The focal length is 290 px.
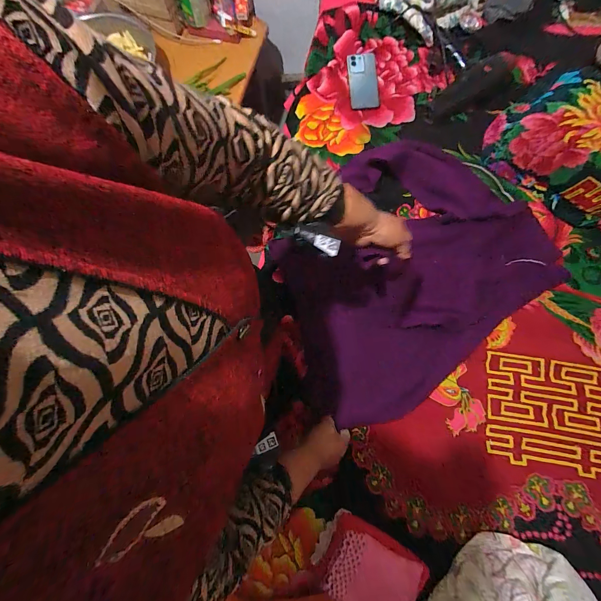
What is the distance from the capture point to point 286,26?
49.04 inches

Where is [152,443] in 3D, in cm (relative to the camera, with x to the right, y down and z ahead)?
(-9.0, 8.6, 17.5)

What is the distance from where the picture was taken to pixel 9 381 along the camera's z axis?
0.113 m

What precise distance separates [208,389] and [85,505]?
9.1 centimetres

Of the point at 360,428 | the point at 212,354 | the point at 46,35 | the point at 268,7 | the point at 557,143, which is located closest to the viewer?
the point at 46,35

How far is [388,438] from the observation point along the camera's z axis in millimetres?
628

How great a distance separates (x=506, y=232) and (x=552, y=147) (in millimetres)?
225

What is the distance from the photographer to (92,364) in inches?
5.57

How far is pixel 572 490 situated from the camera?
637 millimetres

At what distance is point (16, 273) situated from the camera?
0.416 ft

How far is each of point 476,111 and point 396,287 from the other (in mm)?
551

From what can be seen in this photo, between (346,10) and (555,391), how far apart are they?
1149 millimetres

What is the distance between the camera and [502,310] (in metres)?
0.712

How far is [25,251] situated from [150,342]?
7.4 centimetres

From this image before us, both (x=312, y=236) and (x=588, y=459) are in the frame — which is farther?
(x=588, y=459)

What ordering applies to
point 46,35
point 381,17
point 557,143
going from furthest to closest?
1. point 381,17
2. point 557,143
3. point 46,35

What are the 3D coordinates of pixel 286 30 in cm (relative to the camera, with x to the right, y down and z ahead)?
(-6.0, -117.6, 126.2)

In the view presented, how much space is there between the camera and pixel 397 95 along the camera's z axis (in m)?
0.784

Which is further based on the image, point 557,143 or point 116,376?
point 557,143

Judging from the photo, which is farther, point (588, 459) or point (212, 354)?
point (588, 459)

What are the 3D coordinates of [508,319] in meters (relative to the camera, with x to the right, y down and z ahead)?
(0.513, 0.046, 0.714)

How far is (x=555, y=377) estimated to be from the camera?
2.256 ft

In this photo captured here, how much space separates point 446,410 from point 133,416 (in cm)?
67.3
